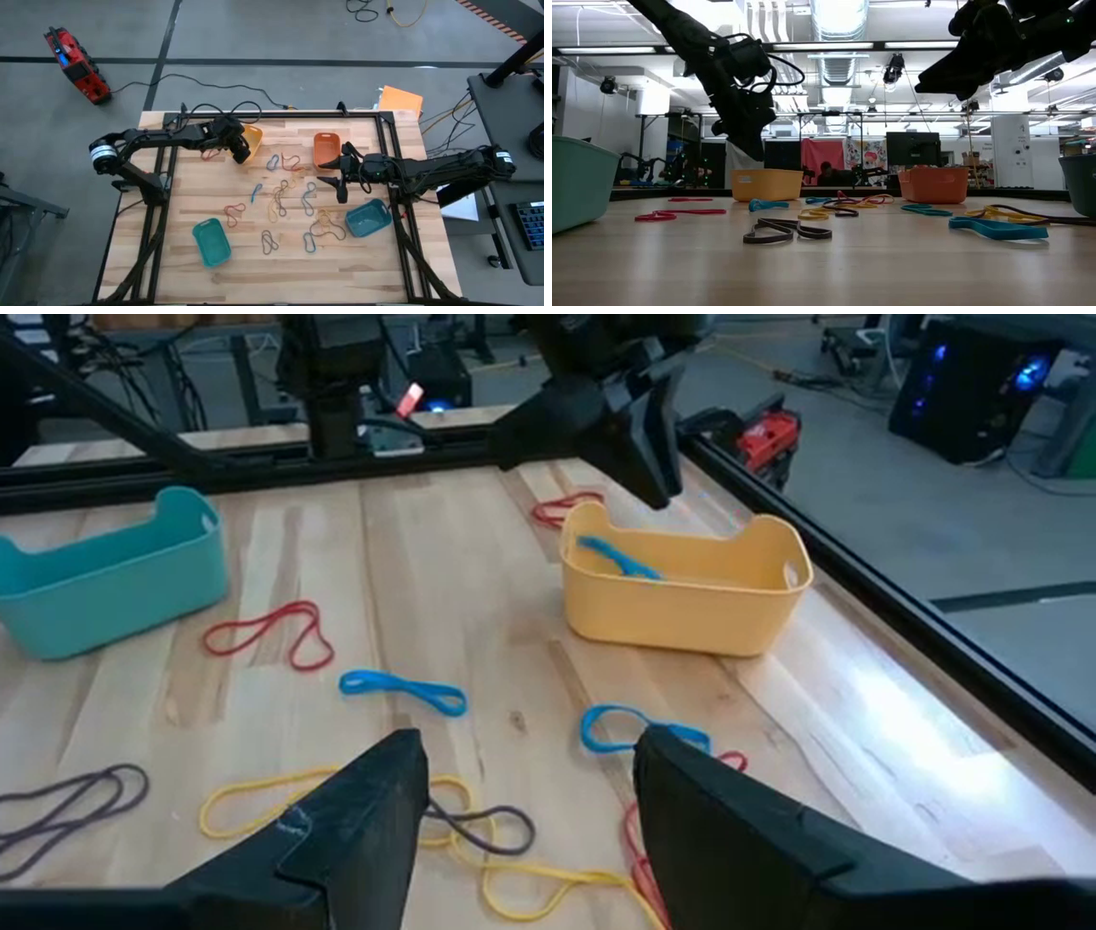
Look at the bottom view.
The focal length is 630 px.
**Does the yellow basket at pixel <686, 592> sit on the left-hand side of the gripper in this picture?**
No.

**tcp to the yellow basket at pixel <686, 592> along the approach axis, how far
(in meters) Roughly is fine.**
0.26 m.

